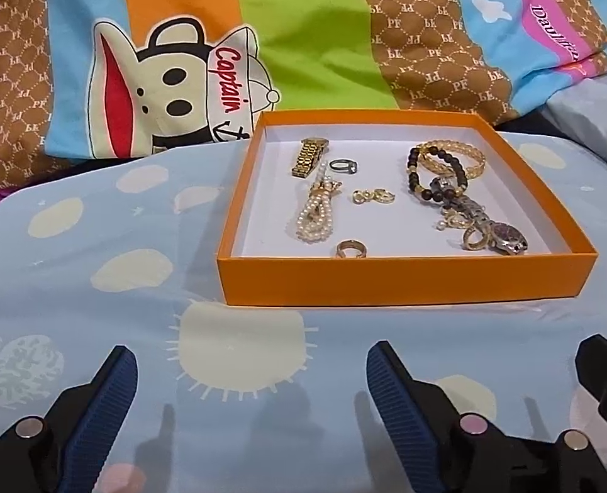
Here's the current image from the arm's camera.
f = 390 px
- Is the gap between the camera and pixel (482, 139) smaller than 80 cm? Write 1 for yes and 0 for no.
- 1
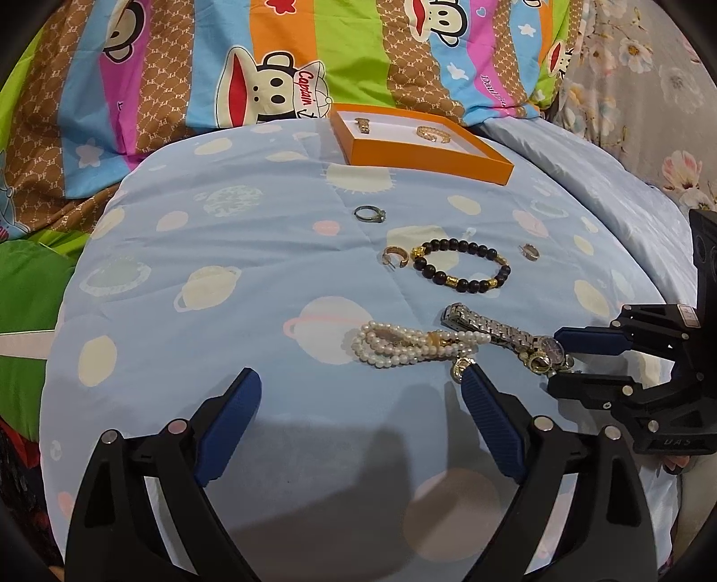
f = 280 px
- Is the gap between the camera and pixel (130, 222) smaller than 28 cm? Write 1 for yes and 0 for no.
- 1
